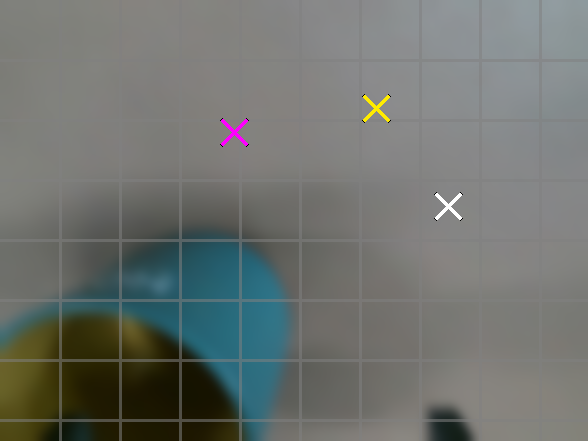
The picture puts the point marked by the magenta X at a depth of 22 cm.
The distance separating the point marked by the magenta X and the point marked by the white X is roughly 9 cm.
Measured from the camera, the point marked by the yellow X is 21 cm away.
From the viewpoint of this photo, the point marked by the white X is 22 cm away.
